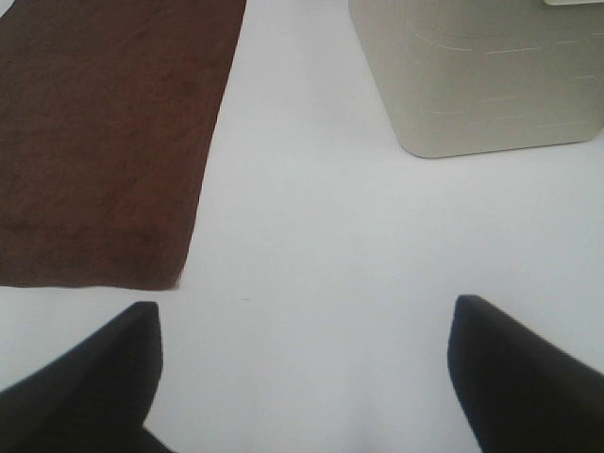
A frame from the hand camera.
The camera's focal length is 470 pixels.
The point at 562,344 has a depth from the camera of 35 centimetres.
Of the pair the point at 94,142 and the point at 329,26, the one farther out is the point at 329,26.
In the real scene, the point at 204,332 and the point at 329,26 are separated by 43 centimetres, point to point.
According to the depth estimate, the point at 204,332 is 36 centimetres from the camera.
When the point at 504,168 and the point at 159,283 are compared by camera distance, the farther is the point at 504,168.
